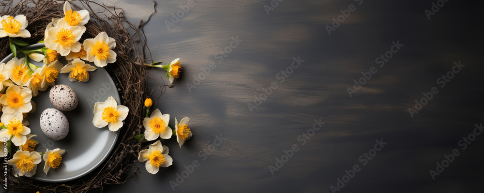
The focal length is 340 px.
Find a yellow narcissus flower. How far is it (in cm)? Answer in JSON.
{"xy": [64, 38], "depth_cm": 34.0}
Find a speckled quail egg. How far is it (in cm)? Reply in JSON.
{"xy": [54, 124], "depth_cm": 33.8}
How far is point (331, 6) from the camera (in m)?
0.406
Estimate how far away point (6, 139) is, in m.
0.338
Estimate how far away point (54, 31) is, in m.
0.343
